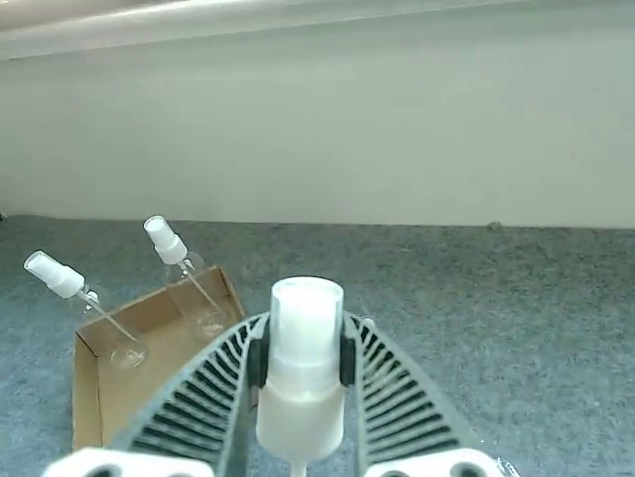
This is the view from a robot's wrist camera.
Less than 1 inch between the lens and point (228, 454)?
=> No
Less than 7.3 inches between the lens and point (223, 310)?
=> No
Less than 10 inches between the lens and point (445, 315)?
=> No
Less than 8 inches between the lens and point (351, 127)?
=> No
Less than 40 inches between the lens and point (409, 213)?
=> Yes
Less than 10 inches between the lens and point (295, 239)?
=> No
